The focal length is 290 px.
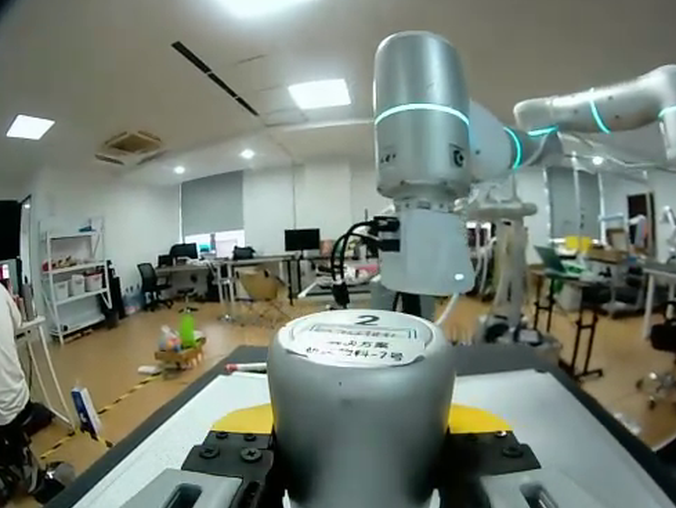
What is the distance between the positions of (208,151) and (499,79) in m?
4.084

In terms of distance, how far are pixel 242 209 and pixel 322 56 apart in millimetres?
3615

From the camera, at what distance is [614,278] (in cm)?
135.4

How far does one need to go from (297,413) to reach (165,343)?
2.598m

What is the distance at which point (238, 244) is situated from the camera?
17.294 feet

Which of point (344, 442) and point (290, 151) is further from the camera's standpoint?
point (290, 151)

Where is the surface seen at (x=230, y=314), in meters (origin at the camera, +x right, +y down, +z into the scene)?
(-1.618, 0.871, 4.088)

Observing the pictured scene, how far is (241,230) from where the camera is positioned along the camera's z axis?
525.5 cm

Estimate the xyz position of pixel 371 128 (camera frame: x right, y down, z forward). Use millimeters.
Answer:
(421, -1741, 3756)

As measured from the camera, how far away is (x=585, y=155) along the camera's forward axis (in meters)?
3.251

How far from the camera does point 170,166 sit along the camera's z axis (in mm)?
4367

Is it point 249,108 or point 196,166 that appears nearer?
point 249,108

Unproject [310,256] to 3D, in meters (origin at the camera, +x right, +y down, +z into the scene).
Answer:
(-0.455, 0.043, 4.814)

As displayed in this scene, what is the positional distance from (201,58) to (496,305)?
10.315ft

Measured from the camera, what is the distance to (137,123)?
269.6cm

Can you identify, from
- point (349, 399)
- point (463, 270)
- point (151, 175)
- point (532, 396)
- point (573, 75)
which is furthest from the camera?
point (151, 175)

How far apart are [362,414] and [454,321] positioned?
329.6 cm

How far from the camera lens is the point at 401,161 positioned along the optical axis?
0.817ft

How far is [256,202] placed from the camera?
524.5 cm

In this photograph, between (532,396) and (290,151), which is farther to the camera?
(290,151)

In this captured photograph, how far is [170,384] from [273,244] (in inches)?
140.65

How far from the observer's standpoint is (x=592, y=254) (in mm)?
2917

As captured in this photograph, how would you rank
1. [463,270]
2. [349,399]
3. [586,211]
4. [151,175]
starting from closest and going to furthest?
[349,399] < [463,270] < [586,211] < [151,175]
